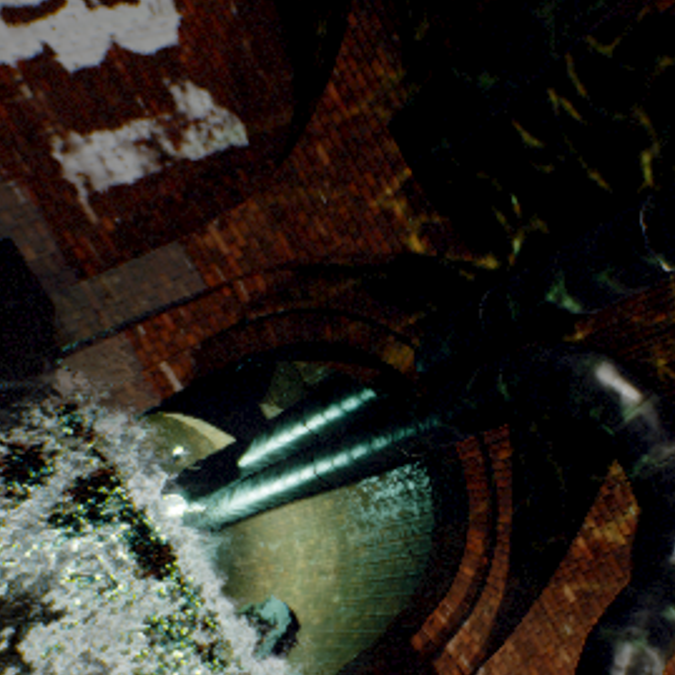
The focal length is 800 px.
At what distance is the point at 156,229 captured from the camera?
7.81m

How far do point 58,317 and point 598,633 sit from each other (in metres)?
4.98

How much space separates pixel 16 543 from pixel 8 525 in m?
0.10

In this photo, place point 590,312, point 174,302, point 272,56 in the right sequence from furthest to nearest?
point 272,56 > point 174,302 > point 590,312

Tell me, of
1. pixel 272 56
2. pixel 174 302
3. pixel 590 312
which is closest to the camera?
pixel 590 312

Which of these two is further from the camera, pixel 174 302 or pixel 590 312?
pixel 174 302

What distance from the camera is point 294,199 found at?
8.10m

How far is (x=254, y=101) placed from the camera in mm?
8779

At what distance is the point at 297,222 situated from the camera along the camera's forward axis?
808cm

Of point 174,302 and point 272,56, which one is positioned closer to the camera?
point 174,302

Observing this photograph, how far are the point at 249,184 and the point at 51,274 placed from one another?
85.6 inches

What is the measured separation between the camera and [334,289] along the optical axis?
8337 mm

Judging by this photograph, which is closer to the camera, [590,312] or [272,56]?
[590,312]

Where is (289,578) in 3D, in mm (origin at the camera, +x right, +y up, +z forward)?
(-824, -4288, 13775)

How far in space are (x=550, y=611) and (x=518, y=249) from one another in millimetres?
3682

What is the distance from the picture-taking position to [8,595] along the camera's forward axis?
4.29 m

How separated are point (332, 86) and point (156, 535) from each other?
38.2 ft

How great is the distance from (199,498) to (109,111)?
6748mm

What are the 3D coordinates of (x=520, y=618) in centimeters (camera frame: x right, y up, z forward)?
(191, -294, 784)

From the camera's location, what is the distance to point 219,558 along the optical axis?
17112mm

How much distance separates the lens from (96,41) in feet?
26.8

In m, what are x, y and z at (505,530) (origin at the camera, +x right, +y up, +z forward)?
(1.84, -2.12, 8.38)

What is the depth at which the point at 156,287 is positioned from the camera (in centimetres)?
740
